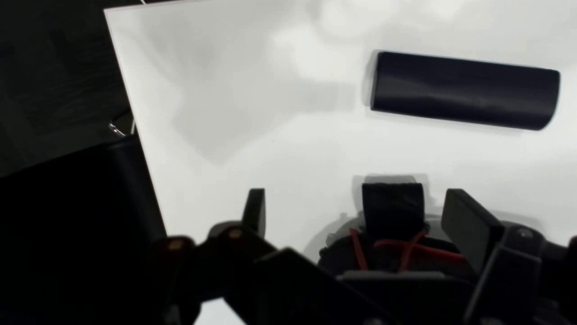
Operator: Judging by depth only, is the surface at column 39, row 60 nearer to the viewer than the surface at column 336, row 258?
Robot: no
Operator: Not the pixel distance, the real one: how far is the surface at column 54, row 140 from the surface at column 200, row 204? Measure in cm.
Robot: around 117.2 centimetres
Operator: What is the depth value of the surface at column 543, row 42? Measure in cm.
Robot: around 32.3 centimetres
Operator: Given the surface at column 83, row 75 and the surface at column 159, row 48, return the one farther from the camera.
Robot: the surface at column 83, row 75
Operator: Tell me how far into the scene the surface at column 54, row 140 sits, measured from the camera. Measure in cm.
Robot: around 129.8 centimetres
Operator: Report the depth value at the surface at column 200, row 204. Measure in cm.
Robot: around 45.8 centimetres
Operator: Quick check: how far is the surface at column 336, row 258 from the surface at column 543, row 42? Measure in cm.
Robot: around 30.3 centimetres
